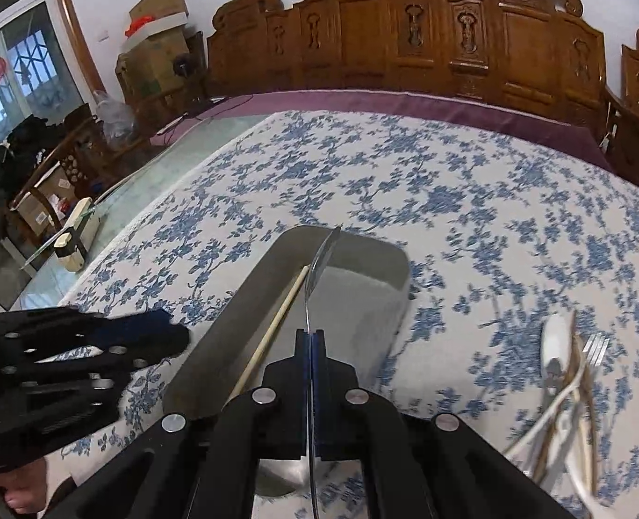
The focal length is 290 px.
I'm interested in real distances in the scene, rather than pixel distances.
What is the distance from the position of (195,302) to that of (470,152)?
46.6 cm

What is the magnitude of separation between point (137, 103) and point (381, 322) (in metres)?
1.88

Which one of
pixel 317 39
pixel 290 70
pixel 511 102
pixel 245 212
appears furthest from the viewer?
pixel 290 70

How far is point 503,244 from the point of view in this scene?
274 mm

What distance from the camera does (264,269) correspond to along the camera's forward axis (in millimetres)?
251

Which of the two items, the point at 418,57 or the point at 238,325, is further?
the point at 418,57

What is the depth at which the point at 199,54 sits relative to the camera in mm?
1447

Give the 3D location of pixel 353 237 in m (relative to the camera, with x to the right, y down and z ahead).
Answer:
(0.030, -0.019, 0.248)

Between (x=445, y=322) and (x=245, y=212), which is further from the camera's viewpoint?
(x=245, y=212)

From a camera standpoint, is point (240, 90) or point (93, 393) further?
point (240, 90)

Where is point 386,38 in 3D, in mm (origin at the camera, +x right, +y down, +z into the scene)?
(292, -933, 924)

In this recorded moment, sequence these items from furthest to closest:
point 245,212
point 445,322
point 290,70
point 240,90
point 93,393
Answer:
point 240,90, point 290,70, point 245,212, point 445,322, point 93,393

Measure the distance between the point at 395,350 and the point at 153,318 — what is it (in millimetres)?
184

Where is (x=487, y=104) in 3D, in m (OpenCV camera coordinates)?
(0.645, -0.595, 0.843)

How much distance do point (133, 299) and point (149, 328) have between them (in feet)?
0.78

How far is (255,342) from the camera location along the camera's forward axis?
0.819ft

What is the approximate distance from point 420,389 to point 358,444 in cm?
15.7

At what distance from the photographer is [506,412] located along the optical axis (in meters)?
0.17

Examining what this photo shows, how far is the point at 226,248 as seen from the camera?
0.35 metres

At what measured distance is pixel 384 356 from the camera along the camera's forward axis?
0.22 metres

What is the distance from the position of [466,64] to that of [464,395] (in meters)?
1.17

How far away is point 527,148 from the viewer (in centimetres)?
40.2

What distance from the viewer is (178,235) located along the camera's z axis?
1.293ft
